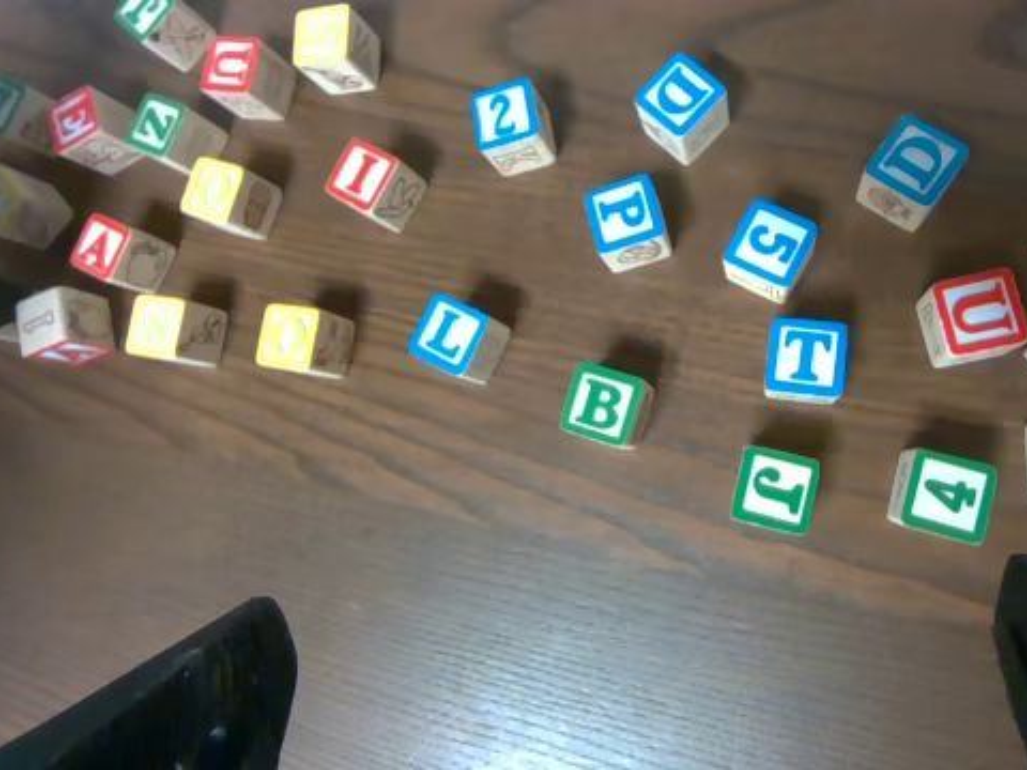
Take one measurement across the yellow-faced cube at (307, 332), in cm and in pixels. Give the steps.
Actual span ≈ 2.9 cm
Edges: (301, 370), (311, 309)
Span in pixels = sqrt((311 - 301)^2 + (370 - 309)^2) = 62 px
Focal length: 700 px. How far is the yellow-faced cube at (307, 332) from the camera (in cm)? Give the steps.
Distance from the camera = focal length * actual span / span in pixels = 700 * 2.9 / 62 = 32.7 cm
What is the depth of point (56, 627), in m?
0.366
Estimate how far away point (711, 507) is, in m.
0.306
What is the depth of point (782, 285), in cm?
28.1
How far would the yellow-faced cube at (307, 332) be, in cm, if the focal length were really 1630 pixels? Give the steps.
Distance from the camera = focal length * actual span / span in pixels = 1630 * 2.9 / 62 = 76.2 cm
